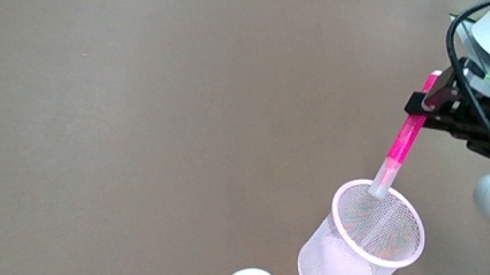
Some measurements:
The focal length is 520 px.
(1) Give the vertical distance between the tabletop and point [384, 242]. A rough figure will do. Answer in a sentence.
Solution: Measured up from the tabletop, point [384, 242] is at 2 in.
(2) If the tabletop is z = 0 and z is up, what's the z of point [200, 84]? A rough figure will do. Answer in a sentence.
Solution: Point [200, 84] is 0 in above the tabletop.
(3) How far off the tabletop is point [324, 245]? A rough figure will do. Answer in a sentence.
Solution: Relative to the tabletop, the height of point [324, 245] is 2 in.
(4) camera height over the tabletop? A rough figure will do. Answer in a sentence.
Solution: The camera is 16 in above the tabletop.
